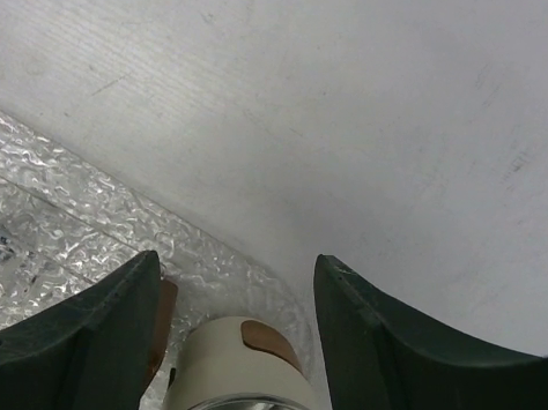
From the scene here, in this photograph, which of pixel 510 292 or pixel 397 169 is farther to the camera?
pixel 510 292

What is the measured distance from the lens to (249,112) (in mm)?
228

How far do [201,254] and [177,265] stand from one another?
14mm

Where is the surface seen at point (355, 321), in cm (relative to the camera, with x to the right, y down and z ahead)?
(1.7, 2.5, 9.7)

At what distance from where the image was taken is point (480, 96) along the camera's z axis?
9.59 inches

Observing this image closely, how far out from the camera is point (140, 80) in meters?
0.218

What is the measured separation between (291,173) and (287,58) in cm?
5.8

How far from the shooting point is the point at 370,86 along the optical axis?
0.770 feet

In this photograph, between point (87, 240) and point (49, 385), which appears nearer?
point (49, 385)

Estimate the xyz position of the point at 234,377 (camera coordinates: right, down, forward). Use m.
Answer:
(-0.015, 0.066, 0.174)

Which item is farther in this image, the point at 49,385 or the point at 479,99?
the point at 479,99

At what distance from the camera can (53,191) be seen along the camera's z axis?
22.0 cm

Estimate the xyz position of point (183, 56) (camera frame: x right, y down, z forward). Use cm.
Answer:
(-4.4, -7.3, 21.9)

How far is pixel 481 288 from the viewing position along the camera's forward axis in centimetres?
26.3

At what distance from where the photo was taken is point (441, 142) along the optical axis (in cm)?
24.5

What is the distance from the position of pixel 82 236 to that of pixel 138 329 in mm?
124

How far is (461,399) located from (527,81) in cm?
23.9

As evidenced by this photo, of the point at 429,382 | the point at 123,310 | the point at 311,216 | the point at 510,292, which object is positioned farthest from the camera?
the point at 510,292

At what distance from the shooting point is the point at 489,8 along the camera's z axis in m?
0.236

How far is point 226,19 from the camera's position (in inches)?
8.63

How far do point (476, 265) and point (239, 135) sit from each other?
150mm

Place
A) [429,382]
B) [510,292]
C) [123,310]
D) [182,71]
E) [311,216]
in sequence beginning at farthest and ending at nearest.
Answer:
[510,292] → [311,216] → [182,71] → [123,310] → [429,382]

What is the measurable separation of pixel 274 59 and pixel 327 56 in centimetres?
2.7
